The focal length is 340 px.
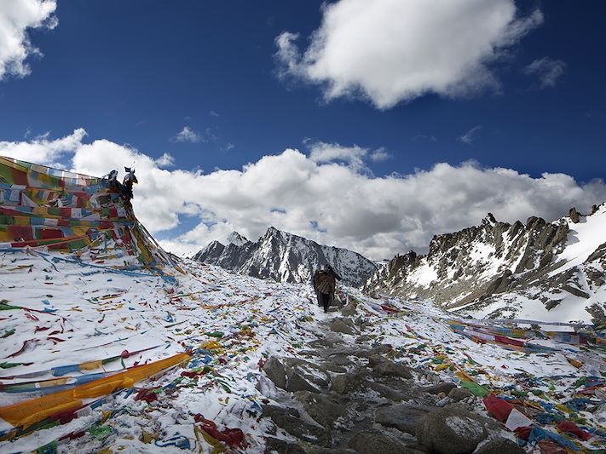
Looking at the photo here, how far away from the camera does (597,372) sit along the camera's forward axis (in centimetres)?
866

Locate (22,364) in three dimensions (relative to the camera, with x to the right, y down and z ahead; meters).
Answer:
(-5.10, 2.50, 6.07)

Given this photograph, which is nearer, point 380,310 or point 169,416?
point 169,416

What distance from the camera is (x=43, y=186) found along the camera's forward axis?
1762 cm

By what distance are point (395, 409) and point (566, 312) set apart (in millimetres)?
59761

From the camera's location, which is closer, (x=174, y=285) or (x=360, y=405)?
(x=360, y=405)

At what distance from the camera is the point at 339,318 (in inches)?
599

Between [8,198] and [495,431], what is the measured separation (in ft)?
65.4

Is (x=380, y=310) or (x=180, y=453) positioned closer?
(x=180, y=453)

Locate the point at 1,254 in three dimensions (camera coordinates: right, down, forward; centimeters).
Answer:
(-1071, 98, 1183)

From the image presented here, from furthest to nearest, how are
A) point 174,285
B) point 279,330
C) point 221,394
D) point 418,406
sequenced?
point 174,285
point 279,330
point 418,406
point 221,394

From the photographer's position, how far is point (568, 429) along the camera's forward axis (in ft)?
18.3

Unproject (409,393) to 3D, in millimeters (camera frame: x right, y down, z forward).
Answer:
(2530, 3977, 8035)

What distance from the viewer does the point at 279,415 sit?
5.70m

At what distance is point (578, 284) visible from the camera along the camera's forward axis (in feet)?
183

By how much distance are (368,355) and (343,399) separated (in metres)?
3.55

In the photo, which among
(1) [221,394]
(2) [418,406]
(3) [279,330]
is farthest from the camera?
(3) [279,330]

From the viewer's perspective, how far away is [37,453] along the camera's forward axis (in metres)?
3.79

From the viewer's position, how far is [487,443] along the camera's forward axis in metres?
5.06

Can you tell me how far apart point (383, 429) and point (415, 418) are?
804 mm

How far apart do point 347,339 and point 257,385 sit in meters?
7.08

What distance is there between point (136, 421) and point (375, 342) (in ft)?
31.2

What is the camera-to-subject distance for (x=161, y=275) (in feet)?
54.3
